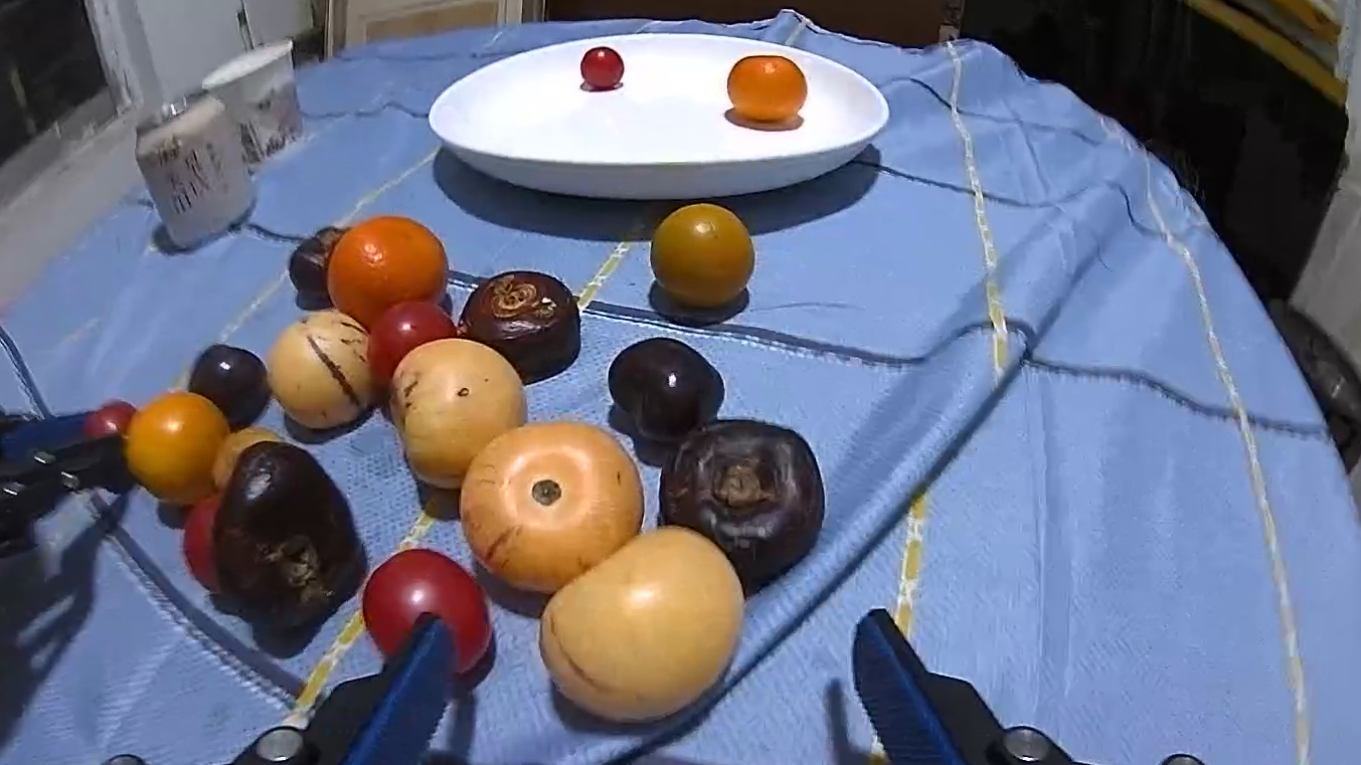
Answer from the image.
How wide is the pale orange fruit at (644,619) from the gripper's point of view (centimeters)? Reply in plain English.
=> Side to side, the width of the pale orange fruit at (644,619) is about 4cm.
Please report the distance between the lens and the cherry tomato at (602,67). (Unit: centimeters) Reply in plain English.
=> The camera is separated from the cherry tomato at (602,67) by 35cm.
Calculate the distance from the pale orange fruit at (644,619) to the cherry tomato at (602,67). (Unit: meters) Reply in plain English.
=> The straight-line distance between the pale orange fruit at (644,619) and the cherry tomato at (602,67) is 0.38m.
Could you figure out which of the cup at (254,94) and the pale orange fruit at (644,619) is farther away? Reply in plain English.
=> Out of the cup at (254,94) and the pale orange fruit at (644,619), the one further from the camera is the cup.
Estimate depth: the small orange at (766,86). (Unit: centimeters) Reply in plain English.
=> The small orange at (766,86) sits 30cm from the camera.
